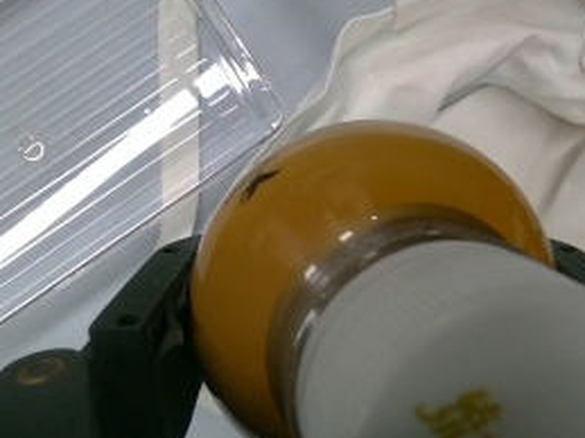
Operator: Looking at this photo, is pixel column 80, row 235 or pixel column 84, row 380 farther from where the picture was taken?
A) pixel column 84, row 380
B) pixel column 80, row 235
Robot: B)
Operator: Which is nearer to us in this shot, pixel column 177, row 369 or pixel column 231, row 46?
A) pixel column 177, row 369
B) pixel column 231, row 46
Robot: A)
Operator: I want to know how far pixel column 536, row 423 is from pixel column 19, row 389.
A) 6.4cm
B) 9.7cm
C) 2.8cm
D) 4.2cm
Robot: A)
Operator: Which of pixel column 536, row 423 or pixel column 82, row 317 is the shorter distance from the camera?
A) pixel column 82, row 317
B) pixel column 536, row 423
Robot: B)
